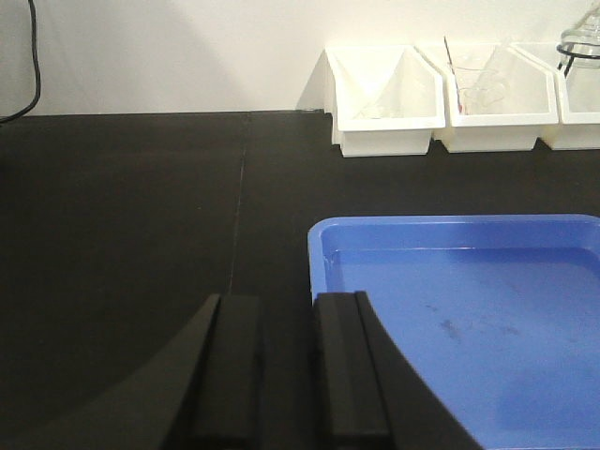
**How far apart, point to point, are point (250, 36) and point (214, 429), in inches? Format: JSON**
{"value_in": 30.8}

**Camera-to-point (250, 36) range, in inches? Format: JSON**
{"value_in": 30.9}

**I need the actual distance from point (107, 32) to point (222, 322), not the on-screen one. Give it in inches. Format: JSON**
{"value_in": 31.0}

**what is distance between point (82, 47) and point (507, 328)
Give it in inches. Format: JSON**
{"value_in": 29.6}

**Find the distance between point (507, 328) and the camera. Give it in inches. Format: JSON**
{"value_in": 16.0}

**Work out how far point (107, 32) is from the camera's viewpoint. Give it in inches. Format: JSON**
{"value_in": 30.2}

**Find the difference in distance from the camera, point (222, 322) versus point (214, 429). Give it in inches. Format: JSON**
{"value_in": 1.1}

